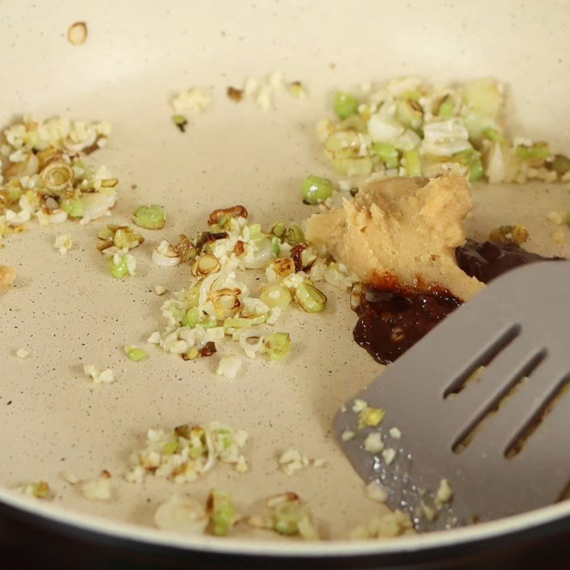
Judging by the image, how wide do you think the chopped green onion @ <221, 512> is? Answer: Just about 0.7 centimetres.
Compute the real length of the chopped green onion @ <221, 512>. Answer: It measures roughly 1.2 centimetres.
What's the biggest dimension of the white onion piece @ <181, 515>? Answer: close to 1.4 centimetres
